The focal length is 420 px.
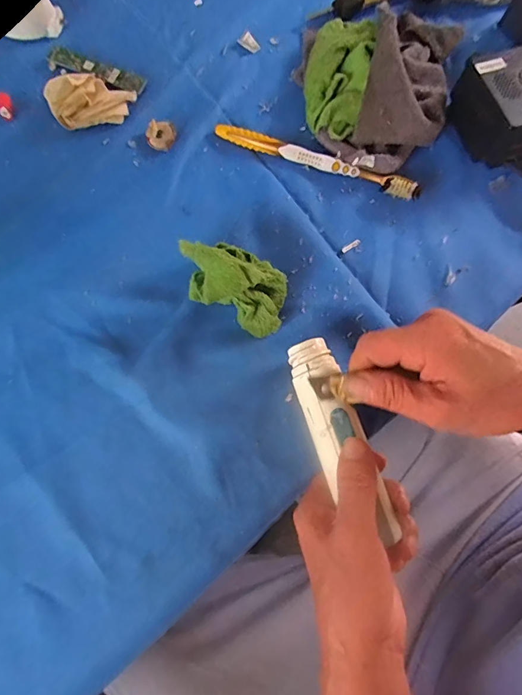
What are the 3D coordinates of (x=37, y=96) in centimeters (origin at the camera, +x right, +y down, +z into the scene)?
(-20.4, -23.0, 38.1)

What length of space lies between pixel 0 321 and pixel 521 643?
422 mm

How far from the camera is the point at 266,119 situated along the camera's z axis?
1.278 feet

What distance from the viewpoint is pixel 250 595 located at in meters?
0.39

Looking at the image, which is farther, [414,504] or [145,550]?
[414,504]

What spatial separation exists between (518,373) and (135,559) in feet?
0.89

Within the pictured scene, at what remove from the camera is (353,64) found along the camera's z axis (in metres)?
0.37

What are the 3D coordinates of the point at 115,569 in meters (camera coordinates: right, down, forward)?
(-0.099, 0.150, 0.281)

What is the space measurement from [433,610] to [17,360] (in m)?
0.38

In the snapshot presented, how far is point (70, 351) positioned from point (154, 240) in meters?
0.11

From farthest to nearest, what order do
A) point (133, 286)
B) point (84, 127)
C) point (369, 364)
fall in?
1. point (84, 127)
2. point (133, 286)
3. point (369, 364)

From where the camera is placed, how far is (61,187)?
36.0 centimetres

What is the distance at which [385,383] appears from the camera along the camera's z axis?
263 mm

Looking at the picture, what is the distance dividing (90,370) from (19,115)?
0.25 metres

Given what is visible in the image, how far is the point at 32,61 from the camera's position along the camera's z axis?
391 millimetres

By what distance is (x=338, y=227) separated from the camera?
1.173 feet

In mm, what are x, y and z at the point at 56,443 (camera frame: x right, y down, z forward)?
(-148, 70, 301)

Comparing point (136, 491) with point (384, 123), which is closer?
point (136, 491)

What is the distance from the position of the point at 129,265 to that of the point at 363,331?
0.19m

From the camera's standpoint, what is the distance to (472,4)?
0.43 metres

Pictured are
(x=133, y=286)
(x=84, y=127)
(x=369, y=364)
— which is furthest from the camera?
(x=84, y=127)

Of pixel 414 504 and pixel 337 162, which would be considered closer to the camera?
pixel 337 162

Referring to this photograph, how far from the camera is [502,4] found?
0.42 metres
